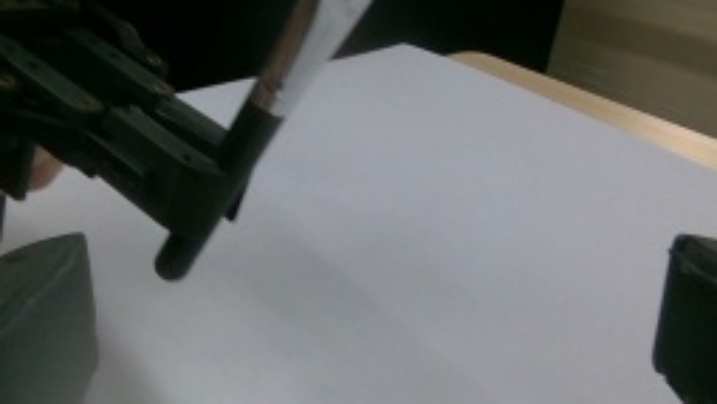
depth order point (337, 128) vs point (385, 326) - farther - Point (337, 128).
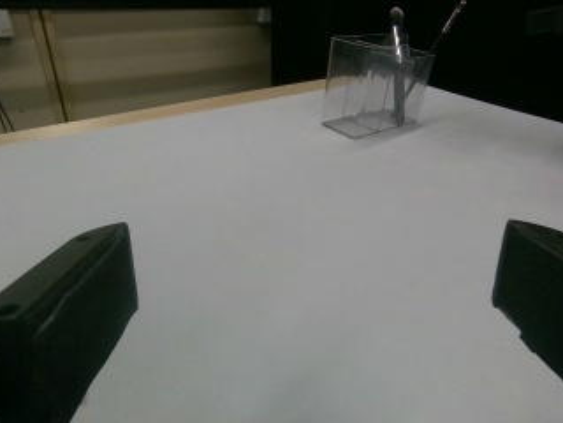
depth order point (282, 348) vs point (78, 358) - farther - Point (282, 348).
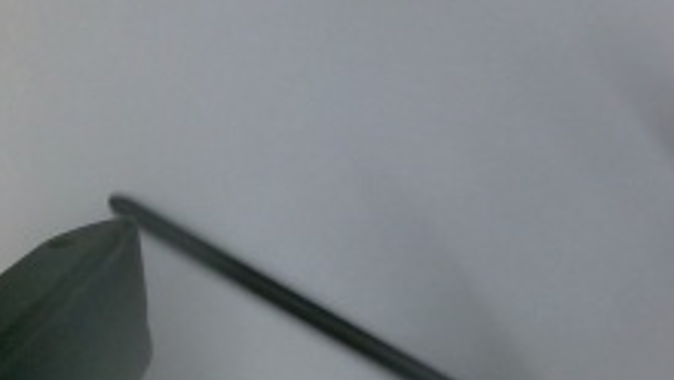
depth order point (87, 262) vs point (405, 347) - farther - Point (405, 347).
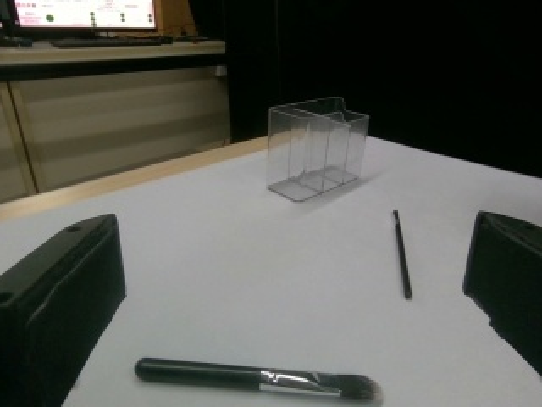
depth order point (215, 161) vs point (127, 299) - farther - Point (215, 161).
